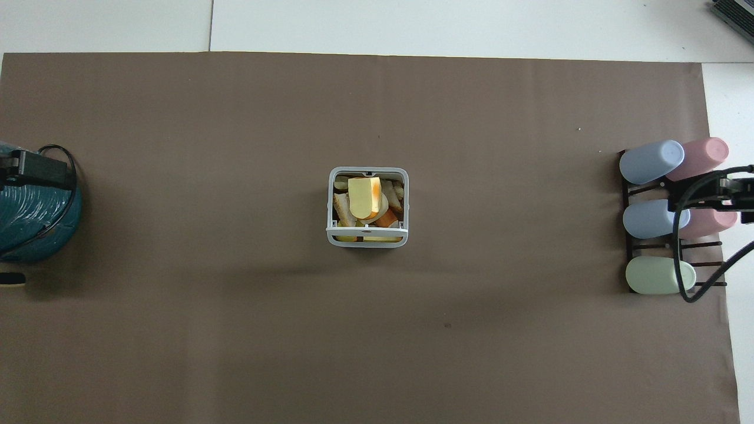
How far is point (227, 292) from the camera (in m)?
0.853
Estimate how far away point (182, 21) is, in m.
0.940
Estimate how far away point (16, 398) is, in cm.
81.7
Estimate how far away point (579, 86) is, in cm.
92.7
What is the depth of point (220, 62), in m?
0.923
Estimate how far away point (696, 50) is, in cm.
94.0
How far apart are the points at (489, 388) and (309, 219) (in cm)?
51.6
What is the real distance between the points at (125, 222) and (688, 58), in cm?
132.1
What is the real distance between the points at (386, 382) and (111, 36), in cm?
99.3
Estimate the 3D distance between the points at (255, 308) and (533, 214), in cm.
63.2
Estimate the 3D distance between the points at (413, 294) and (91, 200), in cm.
72.6
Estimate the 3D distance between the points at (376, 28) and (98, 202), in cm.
73.2
